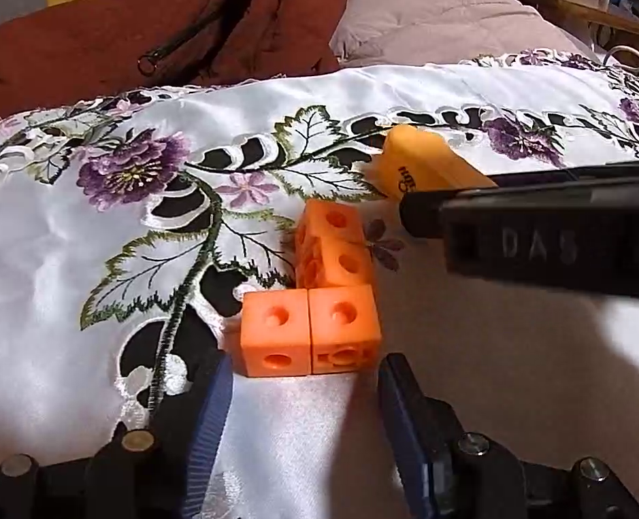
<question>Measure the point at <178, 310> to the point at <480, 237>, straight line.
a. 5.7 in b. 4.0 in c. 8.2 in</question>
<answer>b</answer>
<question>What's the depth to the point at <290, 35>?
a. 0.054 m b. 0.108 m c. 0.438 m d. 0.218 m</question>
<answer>c</answer>
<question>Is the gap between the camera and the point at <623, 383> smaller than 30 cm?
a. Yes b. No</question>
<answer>a</answer>
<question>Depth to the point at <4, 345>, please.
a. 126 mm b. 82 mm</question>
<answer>a</answer>
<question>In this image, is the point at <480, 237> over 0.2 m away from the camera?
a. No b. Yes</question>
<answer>a</answer>
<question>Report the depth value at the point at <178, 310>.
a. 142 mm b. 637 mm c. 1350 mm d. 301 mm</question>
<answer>a</answer>
